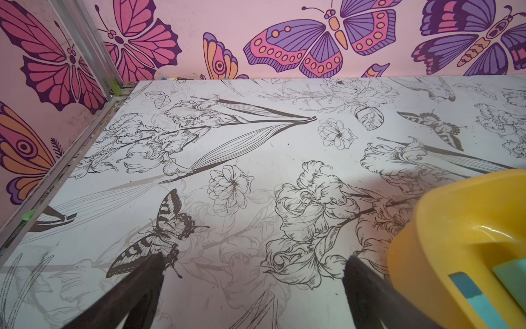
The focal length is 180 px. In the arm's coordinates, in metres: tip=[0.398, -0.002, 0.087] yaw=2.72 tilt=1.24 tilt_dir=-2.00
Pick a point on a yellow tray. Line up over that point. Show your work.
Yellow tray: pixel (464, 233)
Where the gripper would land: (258, 299)
Error right in the picture ≈ 0.203 m
Error up in the picture ≈ 0.047 m
Picture right, in the arm's axes = (cos(yaw), sin(yaw)) = (cos(2.72), sin(2.72)) = (-0.912, 0.409)
Picture up, in the arm's axes = (-sin(yaw), cos(yaw)) = (-0.409, -0.912)
Move = error right × picture right + error up × picture up = 0.203 × (-0.912, 0.409) + 0.047 × (-0.409, -0.912) = (-0.204, 0.040) m
Goal = tip + move = (0.398, -0.002) + (-0.204, 0.040) = (0.194, 0.038) m
Length of the move = √((-0.204)² + 0.040²) = 0.208 m
Already lined up (within 0.02 m)? 0.208 ≥ 0.02, so no
